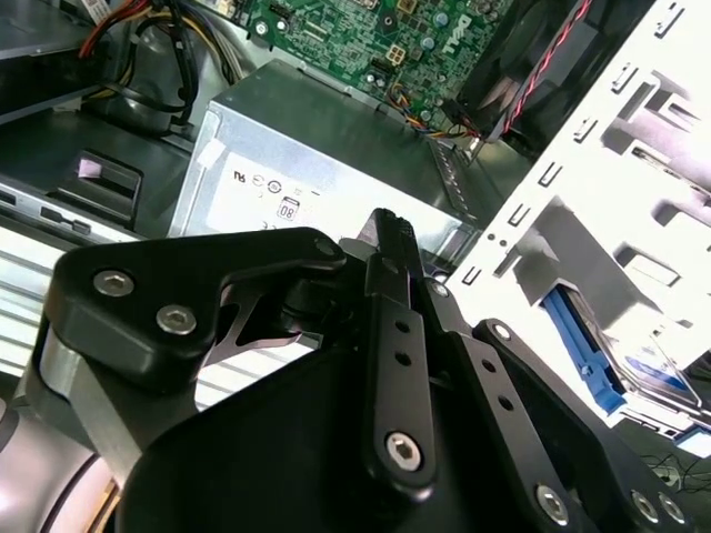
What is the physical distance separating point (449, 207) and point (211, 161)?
119 millimetres

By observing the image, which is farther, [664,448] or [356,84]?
[664,448]

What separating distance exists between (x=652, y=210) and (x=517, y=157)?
0.225m

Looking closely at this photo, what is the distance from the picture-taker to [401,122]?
13.46 inches

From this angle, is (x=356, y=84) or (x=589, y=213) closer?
(x=356, y=84)

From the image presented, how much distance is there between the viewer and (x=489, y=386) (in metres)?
0.083

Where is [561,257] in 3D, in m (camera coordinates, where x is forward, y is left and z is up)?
(0.350, -0.166, 0.005)

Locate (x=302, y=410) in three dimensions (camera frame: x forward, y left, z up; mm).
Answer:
(73, 9, -24)

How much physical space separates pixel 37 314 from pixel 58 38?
12.73 inches

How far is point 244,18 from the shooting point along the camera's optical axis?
0.297 meters

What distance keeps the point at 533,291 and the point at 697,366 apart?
0.261 meters

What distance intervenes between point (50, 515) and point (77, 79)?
13.51 inches

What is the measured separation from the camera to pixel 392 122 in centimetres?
32.7

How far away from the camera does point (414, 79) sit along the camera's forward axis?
0.313 metres

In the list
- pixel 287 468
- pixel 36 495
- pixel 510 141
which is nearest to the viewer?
pixel 287 468

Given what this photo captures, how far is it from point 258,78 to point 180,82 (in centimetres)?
10.9

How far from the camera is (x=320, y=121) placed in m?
0.242

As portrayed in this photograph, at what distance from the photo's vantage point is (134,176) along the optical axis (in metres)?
0.214

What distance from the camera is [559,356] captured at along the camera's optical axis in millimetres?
472

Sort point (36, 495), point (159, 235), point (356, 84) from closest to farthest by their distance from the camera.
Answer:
point (159, 235)
point (356, 84)
point (36, 495)

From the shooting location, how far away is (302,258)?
10.4 cm

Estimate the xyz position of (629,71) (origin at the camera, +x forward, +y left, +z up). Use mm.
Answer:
(166, -105, 73)
